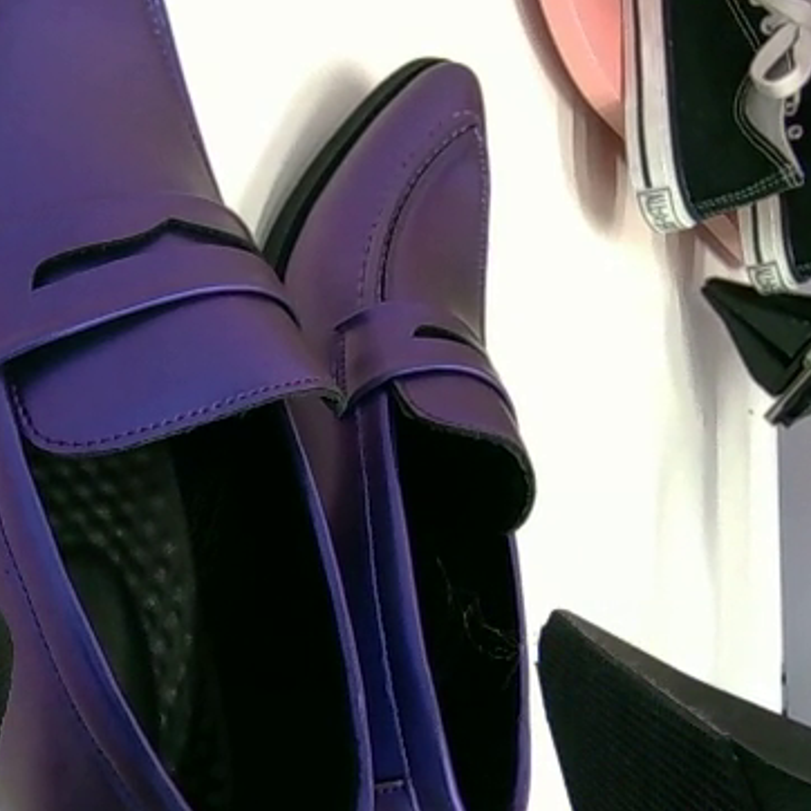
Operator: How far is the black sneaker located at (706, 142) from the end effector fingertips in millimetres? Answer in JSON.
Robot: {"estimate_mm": 447}
